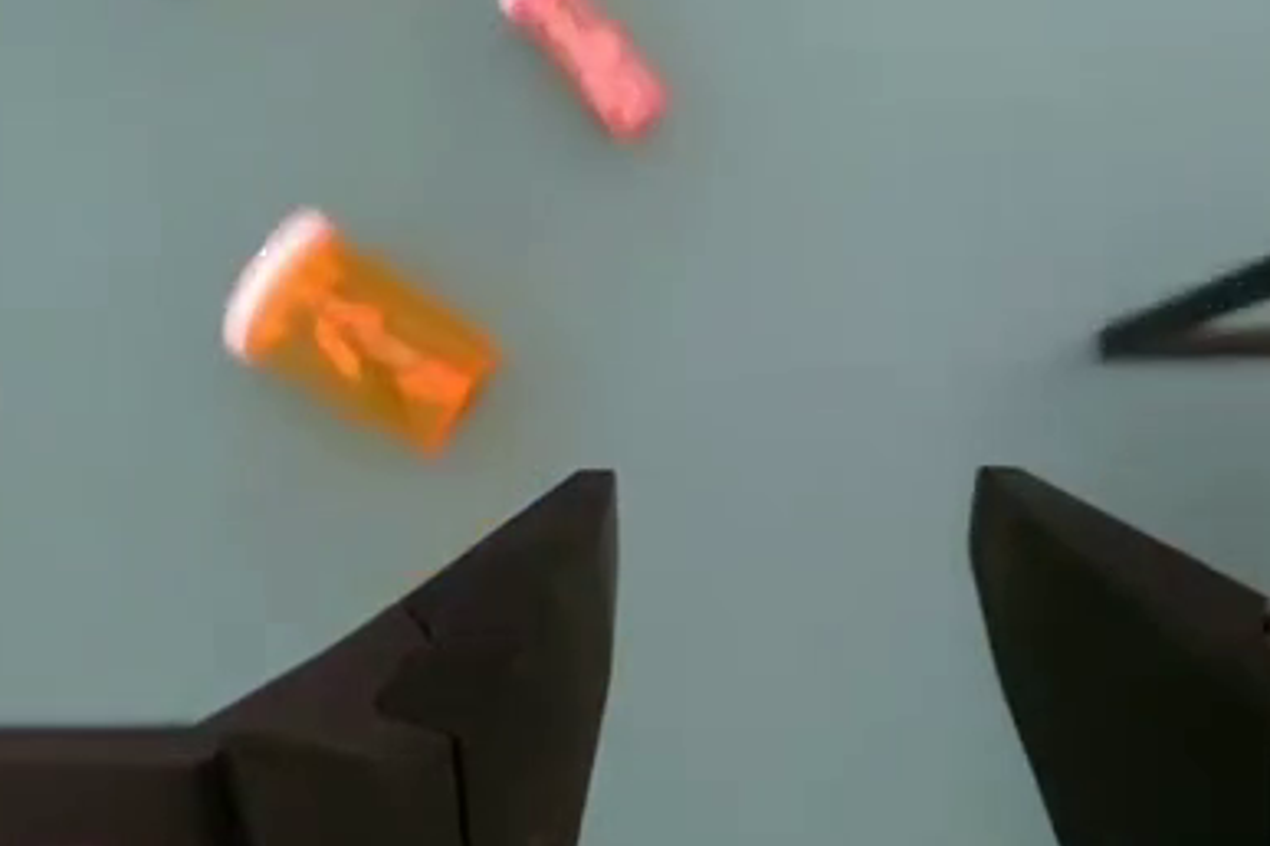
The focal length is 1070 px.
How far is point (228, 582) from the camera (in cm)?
31.0
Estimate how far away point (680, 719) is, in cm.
31.4
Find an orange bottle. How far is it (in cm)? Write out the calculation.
Position in the image: (339, 326)
Edge pixels: (251, 266), (462, 416)
Size in pixels = sqrt((462 - 251)**2 + (416 - 266)**2) = 259 px
Actual size ~ 7.2 cm
Distance = focal length * actual size / size in pixels = 1070 * 7.2 / 259 = 29.7 cm
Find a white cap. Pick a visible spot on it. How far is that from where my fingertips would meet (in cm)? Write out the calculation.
Where the fingertips would meet: pixel (794, 508), depth ~ 10.9 cm
White cap: pixel (303, 227), depth ~ 30.3 cm
Ahead = object depth - fingertip depth = 30.3 - 10.9 = 19.4 cm
Right of the fingertips ~ -12.1 cm
Down from the fingertips ~ -4.7 cm
Total distance = sqrt(ahead**2 + right**2 + down**2) = sqrt(19.4**2 + (-12.1)**2 + (-4.7)**2) = 23.3 cm
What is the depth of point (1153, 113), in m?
0.371
